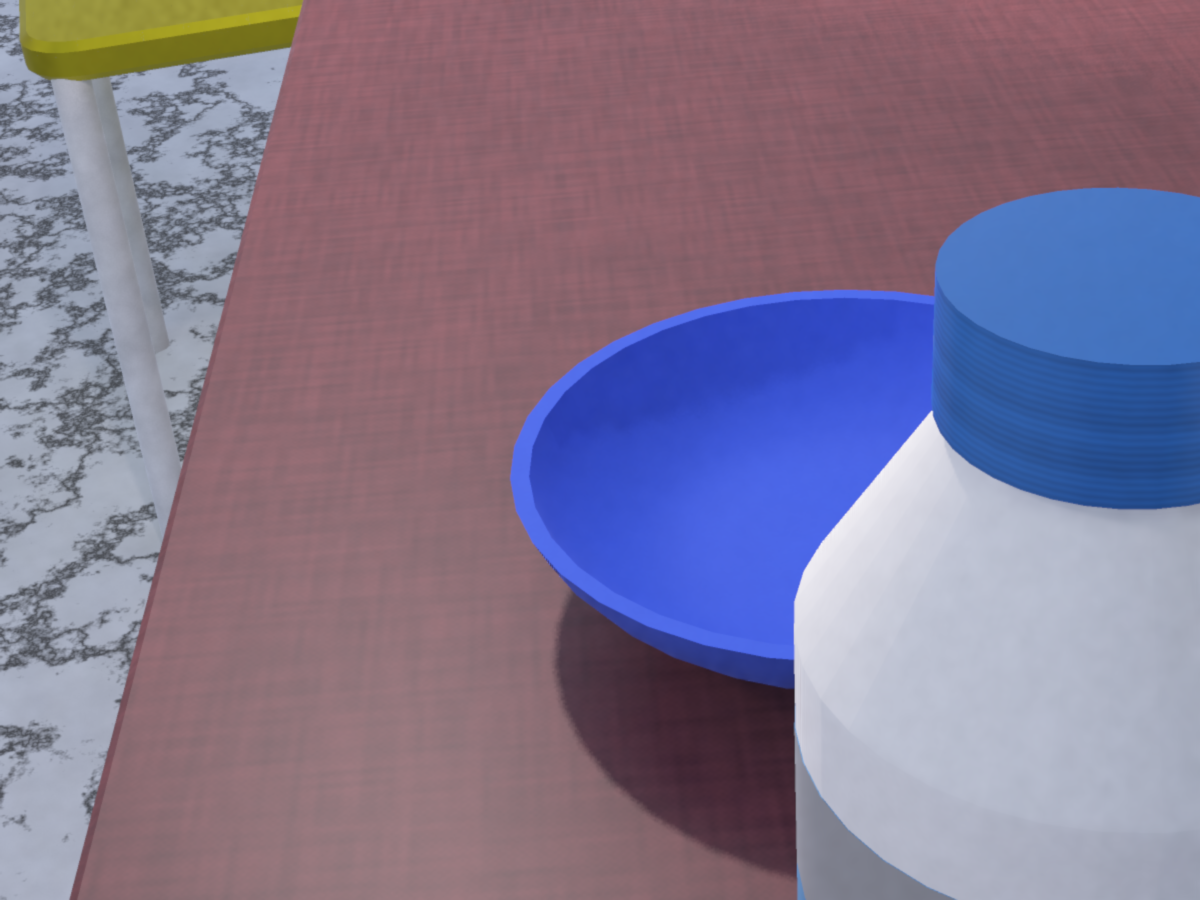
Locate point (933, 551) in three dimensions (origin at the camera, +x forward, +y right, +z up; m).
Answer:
(0.155, 0.028, -0.008)

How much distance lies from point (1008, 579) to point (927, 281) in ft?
0.816

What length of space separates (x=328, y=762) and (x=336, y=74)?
0.278 meters

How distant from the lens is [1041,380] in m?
0.142

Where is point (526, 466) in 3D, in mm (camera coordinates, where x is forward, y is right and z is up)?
(301, -12, -3)

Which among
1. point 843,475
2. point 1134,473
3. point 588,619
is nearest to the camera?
point 1134,473

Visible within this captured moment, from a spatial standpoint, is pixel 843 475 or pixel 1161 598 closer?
pixel 1161 598

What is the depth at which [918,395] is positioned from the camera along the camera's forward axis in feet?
1.100

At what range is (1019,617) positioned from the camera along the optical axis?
0.150 metres

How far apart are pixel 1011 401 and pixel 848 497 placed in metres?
0.178

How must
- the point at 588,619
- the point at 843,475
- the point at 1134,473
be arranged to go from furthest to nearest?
the point at 843,475, the point at 588,619, the point at 1134,473

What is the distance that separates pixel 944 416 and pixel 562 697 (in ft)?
0.477

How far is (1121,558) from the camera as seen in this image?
14.7 centimetres

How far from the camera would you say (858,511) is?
0.171 metres

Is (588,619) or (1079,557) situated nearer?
(1079,557)

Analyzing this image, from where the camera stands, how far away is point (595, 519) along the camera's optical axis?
0.310m

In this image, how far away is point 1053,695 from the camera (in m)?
0.149

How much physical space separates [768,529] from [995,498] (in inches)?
6.48

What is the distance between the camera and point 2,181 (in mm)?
2262

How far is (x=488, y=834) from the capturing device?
0.872 ft

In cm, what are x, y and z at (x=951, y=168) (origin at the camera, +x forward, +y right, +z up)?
(43.7, 8.2, 6.6)

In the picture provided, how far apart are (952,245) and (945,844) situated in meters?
0.050

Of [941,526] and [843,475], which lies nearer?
[941,526]
